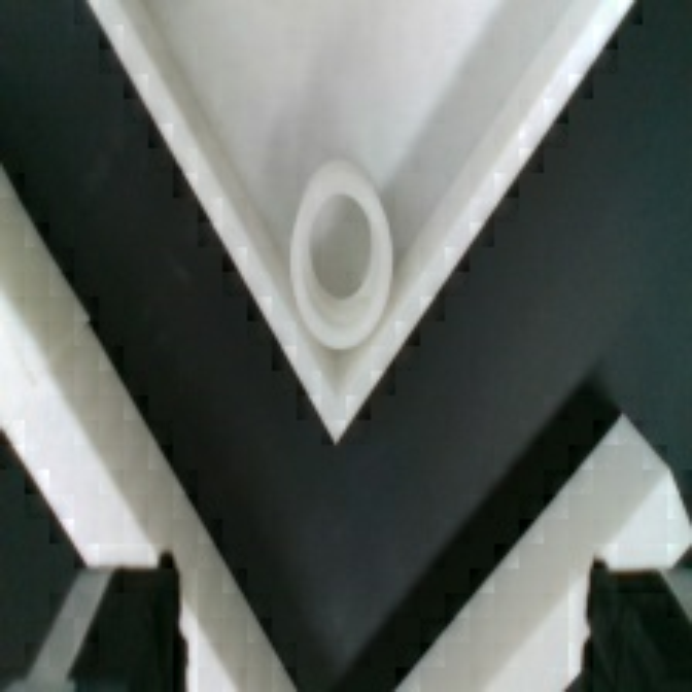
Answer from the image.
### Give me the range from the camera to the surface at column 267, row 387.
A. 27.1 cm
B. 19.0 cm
B. 19.0 cm

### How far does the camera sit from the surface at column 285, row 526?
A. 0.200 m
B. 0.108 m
A. 0.200 m

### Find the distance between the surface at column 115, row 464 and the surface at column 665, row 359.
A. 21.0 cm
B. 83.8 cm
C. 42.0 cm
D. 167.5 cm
A. 21.0 cm

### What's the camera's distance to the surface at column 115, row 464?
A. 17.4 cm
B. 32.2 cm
A. 17.4 cm

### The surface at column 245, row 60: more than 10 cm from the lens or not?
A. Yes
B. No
A. Yes

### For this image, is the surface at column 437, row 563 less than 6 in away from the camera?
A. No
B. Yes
A. No

